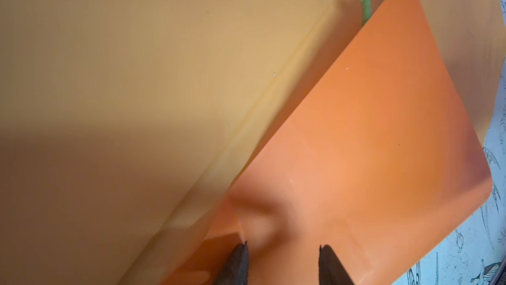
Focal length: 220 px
fingertips to the orange paper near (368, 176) (centimeters): right: 5.0, up: 1.3 and forward: 3.7
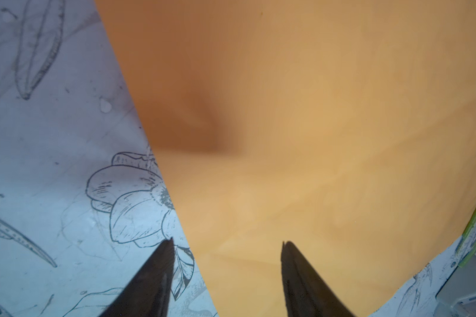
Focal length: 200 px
fingertips to the paper near (65, 215) (centimeters): left: 8.4, up: 0.7 and forward: 1.7
